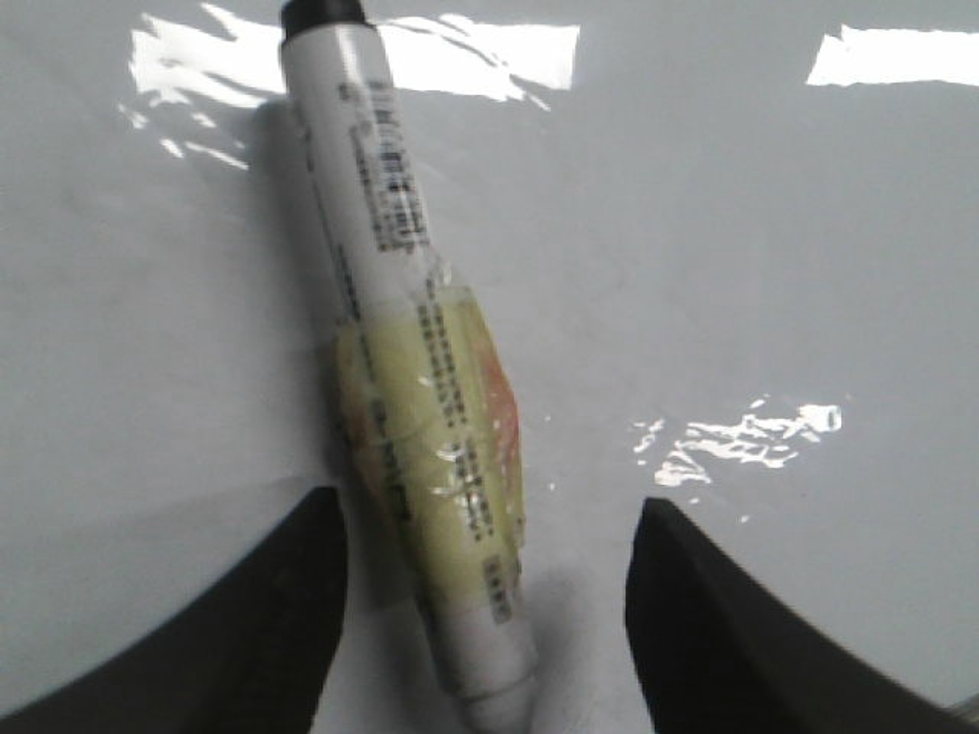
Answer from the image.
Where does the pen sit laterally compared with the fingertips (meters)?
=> 0.01 m left.
